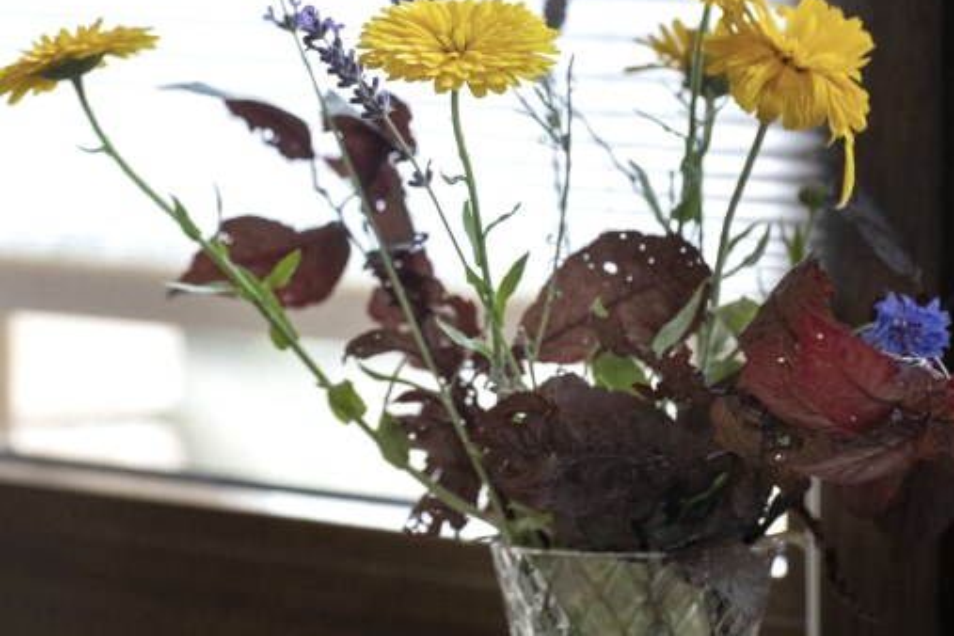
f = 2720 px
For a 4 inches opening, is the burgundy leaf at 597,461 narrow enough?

Yes.

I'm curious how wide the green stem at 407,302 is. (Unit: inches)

0.1 inches.

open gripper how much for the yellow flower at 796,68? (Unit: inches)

2.0 inches.

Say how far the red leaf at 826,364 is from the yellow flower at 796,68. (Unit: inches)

3.6 inches.

